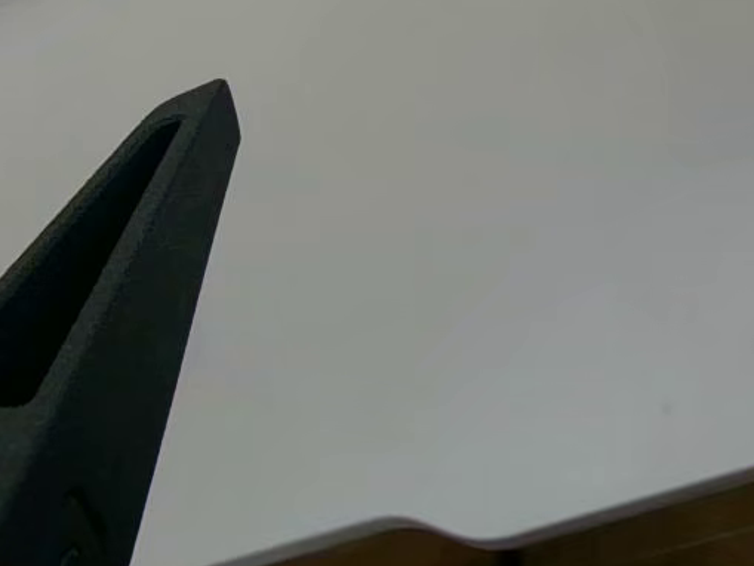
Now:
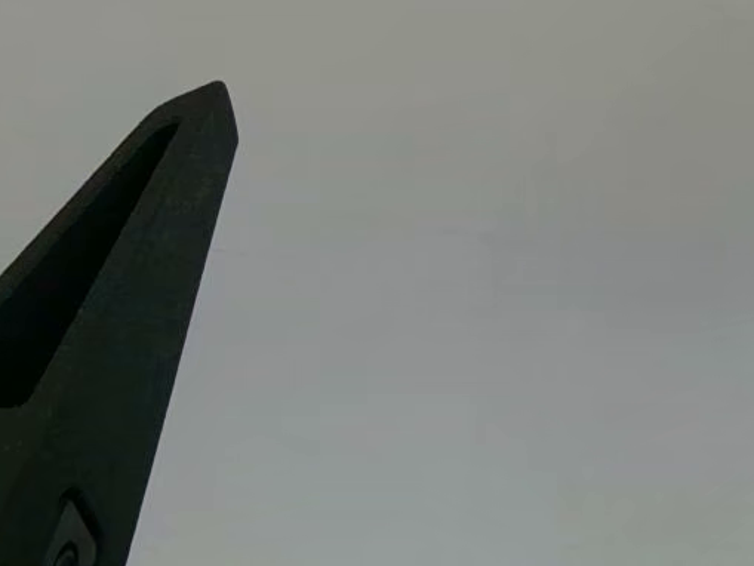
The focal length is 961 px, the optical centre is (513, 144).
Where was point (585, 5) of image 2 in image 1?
out of view
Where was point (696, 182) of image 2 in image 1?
[734, 56]
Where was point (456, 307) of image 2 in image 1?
[586, 219]
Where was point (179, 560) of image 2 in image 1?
[466, 454]
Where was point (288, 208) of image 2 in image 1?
[438, 192]
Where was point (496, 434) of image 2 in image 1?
[647, 298]
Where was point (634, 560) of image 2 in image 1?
out of view
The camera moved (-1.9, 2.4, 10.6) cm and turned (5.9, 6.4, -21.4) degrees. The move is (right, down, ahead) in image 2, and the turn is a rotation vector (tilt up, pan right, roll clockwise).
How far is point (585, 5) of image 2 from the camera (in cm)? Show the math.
Same point in image 1: out of view, so can't triangulate
Depth ≈ 51.4 cm
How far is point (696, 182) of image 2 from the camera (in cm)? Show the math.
Same point in image 1: (734, 56)
Lens distortion: small
With the camera's turn undone = (734, 56) rotated by (-5.9, -6.4, 21.4) degrees = (624, 219)
Disparity in x = 624 − 696 = -72 px
Pixels from centre = 624 − 513 = 111 px
Depth = (focal length × move right − pixels from centre × move ahead) ÷ disparity = (961 × (-1.9) − 111 × 10.6) ÷ (-72) = (-1825.9 − 1176.6) ÷ (-72) = -3002.5 ÷ (-72) = 41.7 cm
